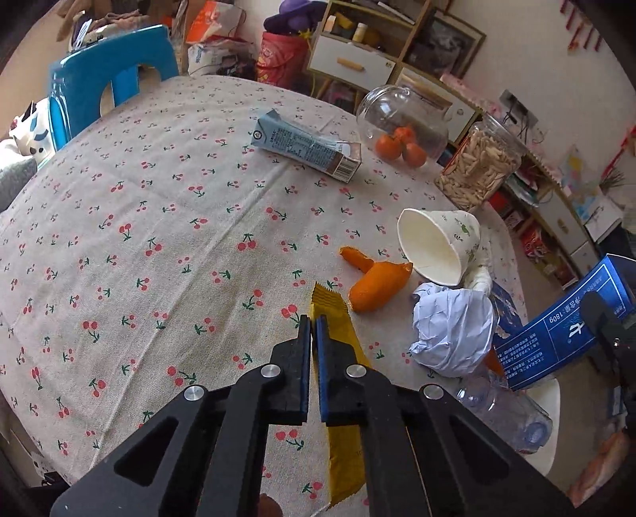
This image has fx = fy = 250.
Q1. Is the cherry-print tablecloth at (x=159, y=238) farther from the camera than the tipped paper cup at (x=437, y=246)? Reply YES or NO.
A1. NO.

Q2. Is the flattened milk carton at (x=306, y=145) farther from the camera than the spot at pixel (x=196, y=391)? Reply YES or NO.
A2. YES.

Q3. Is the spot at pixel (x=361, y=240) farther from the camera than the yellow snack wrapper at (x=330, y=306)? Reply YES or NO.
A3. YES.

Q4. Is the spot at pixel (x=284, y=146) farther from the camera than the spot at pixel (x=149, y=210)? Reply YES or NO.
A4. YES.

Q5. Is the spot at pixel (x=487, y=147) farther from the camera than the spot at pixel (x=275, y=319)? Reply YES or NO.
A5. YES.

